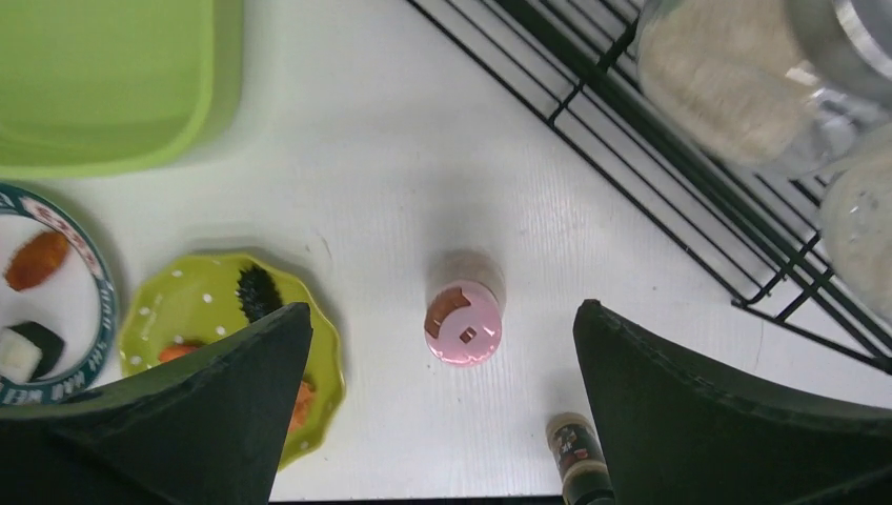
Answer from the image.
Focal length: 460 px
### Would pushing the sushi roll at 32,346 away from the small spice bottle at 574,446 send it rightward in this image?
no

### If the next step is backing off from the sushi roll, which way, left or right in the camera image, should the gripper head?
right

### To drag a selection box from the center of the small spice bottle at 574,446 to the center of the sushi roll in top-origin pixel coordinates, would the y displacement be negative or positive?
negative

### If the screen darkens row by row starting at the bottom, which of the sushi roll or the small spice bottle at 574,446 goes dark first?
the small spice bottle

